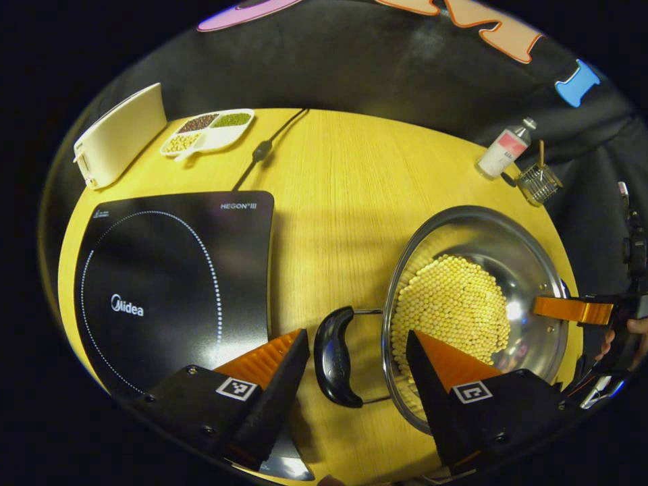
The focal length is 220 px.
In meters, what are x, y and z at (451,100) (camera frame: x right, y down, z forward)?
(0.257, -0.364, 0.309)

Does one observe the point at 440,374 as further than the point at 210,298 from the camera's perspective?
No

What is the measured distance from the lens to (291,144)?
31.2cm

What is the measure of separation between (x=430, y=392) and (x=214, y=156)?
0.383 m

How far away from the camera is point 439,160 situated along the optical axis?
1.149 ft

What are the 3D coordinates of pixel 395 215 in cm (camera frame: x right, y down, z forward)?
(9.2, -4.1, 26.9)

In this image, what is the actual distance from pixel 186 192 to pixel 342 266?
0.776 ft

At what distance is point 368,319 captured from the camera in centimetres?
20.0

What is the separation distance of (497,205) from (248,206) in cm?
43.2

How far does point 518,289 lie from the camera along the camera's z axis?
0.200 m

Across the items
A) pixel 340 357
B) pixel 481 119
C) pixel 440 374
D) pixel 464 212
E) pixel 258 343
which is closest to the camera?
pixel 440 374

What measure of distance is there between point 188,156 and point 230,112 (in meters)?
0.161

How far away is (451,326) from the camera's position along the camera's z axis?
0.640 feet

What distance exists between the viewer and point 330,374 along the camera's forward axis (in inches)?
4.18

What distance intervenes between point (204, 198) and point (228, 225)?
0.165ft

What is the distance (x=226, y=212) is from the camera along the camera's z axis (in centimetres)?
18.6

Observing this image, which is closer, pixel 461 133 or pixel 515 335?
pixel 515 335

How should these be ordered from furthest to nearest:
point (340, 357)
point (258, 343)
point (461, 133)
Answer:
point (461, 133), point (258, 343), point (340, 357)

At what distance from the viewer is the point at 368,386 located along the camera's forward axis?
0.165m

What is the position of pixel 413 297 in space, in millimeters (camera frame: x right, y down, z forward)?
(93, 66, 208)

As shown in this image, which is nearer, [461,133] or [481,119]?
[481,119]

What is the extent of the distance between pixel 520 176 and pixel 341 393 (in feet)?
2.091

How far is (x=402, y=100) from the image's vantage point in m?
0.339
